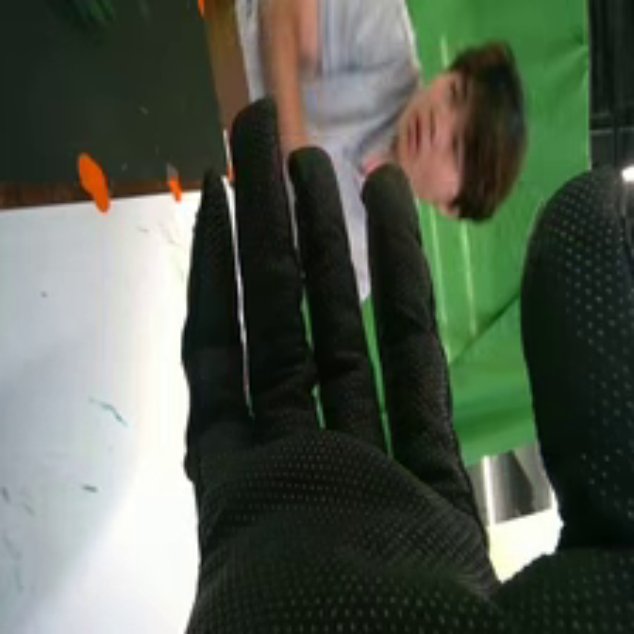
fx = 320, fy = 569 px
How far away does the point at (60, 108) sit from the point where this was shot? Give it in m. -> 0.182 m
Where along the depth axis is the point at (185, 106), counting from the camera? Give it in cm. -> 31.7 cm
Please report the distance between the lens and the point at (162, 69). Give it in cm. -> 28.7 cm
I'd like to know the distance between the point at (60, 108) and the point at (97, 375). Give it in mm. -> 89 mm
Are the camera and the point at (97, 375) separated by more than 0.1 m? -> yes
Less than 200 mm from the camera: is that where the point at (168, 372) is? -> no
